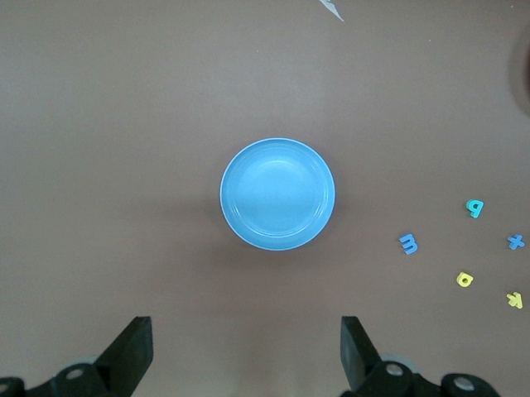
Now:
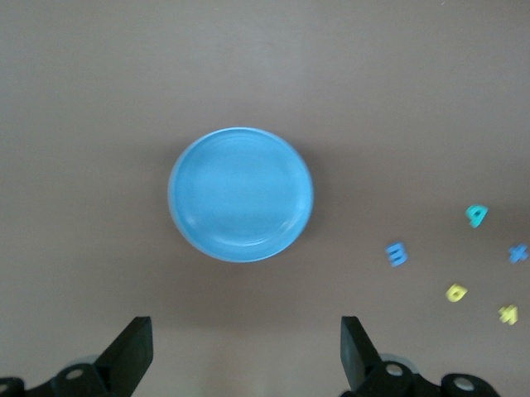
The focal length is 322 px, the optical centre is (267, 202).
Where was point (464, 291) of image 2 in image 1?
[471, 277]
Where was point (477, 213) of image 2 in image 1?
[475, 206]
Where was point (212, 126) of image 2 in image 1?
[253, 138]
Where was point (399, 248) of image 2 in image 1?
[410, 238]
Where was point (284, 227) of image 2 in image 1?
[312, 219]
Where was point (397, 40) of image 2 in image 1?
[397, 68]
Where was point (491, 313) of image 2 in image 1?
[498, 298]
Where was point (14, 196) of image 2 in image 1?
[96, 197]
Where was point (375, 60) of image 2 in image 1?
[381, 84]
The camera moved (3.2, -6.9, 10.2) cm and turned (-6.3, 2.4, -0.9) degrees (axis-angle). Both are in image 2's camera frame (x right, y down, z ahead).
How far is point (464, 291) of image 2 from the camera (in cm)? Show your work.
Match in image 1: (471, 277)
Lens distortion: small
With the camera's turn undone = (471, 277) rotated by (6.3, -2.4, 0.9) degrees = (448, 242)
Shift in y = 242 - 291 = -49 px
Pixels from centre = 242 - 202 = 40 px
Depth = (focal length * move down - pixels from centre * move ahead) / shift = (322 * (-6.9) - 40 * 10.2) / (-49) = (-2221.8 - 408) / (-49) = -2629.8 / (-49) = 53.7 cm
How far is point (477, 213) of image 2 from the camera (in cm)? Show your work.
Match in image 1: (475, 206)
Lens distortion: small
With the camera's turn undone = (475, 206) rotated by (6.3, -2.4, 0.9) degrees = (457, 174)
Shift in y = 174 - 213 = -39 px
Pixels from centre = 174 - 202 = -28 px
Depth = (focal length * move down - pixels from centre * move ahead) / shift = (322 * (-6.9) - (-28) * 10.2) / (-39) = (-2221.8 - (-285.6)) / (-39) = -1936.2 / (-39) = 49.6 cm
